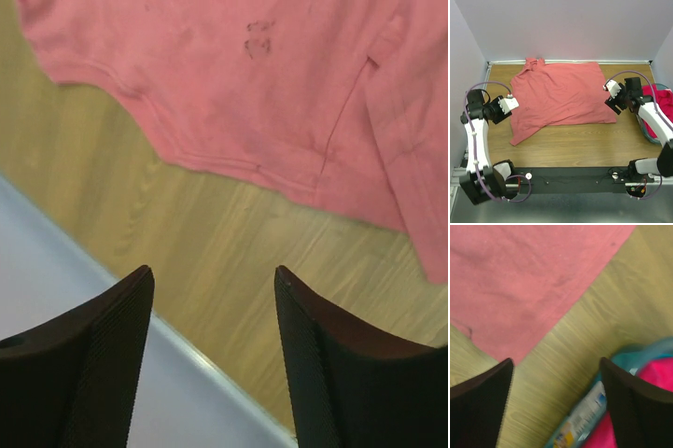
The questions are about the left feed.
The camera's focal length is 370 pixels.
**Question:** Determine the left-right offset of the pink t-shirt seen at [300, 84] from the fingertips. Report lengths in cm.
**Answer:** 6 cm to the right or so.

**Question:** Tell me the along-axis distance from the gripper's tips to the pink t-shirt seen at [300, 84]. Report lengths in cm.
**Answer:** Something like 18 cm.

